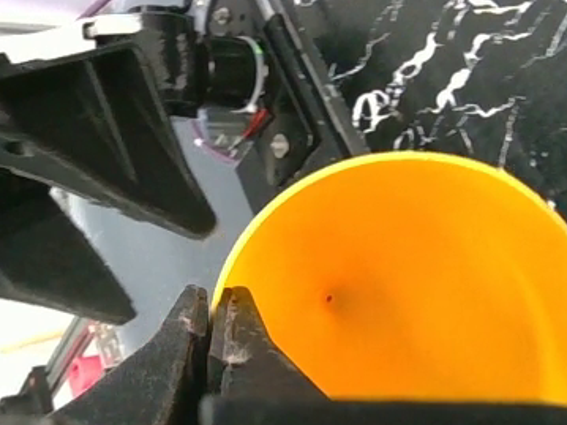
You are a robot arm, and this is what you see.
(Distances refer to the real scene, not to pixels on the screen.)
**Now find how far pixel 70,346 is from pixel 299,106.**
approximately 622 mm

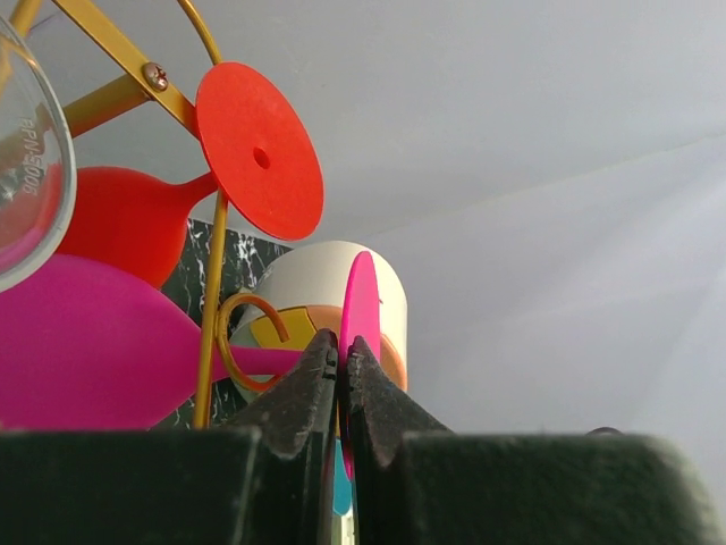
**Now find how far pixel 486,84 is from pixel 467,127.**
approximately 99 mm

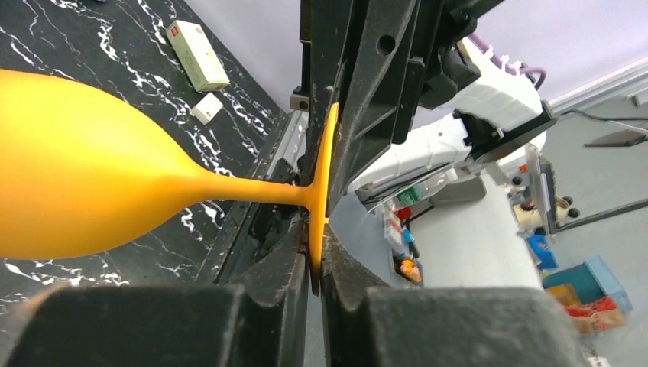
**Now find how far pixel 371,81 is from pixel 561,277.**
approximately 2742 mm

